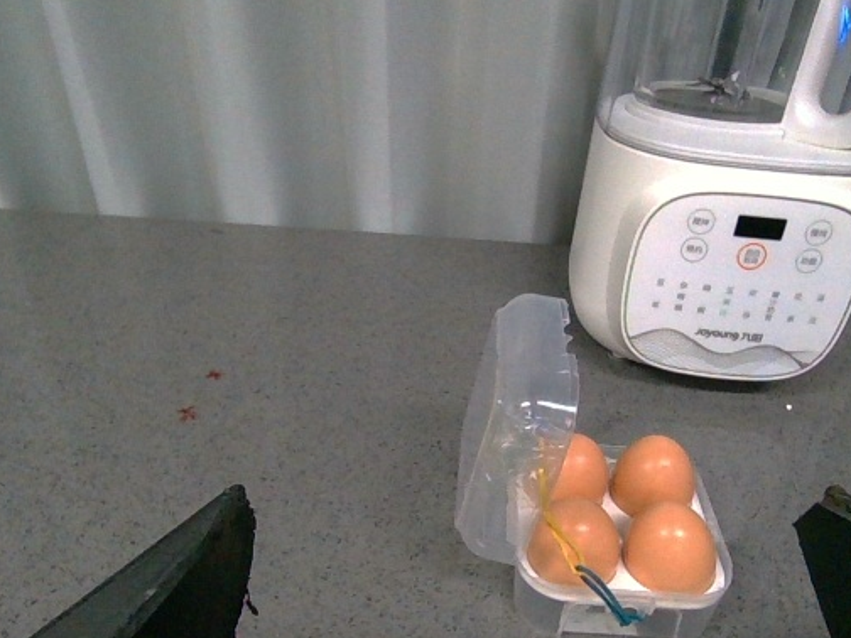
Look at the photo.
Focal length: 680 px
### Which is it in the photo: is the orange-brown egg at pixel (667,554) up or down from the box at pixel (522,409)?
Down

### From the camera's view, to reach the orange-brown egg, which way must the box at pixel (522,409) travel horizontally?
Right

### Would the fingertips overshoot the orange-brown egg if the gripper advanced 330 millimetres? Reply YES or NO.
YES

